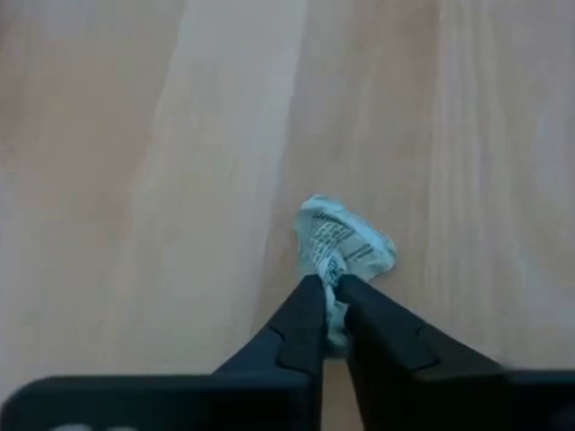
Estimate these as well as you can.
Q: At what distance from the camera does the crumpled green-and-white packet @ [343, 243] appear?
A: Depth: 11.1cm.
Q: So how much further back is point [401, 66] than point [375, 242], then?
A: Something like 2.1cm.
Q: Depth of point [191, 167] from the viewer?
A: I'd estimate 12.7cm.
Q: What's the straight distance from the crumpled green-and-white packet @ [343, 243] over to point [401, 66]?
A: It's about 6.7cm.
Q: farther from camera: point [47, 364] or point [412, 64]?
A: Point [412, 64] is deeper.
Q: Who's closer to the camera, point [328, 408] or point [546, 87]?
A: I'd say point [328, 408].
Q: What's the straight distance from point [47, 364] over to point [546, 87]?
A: roughly 17.7cm
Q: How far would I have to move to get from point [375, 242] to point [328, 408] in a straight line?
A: Best guess: 4.7cm.
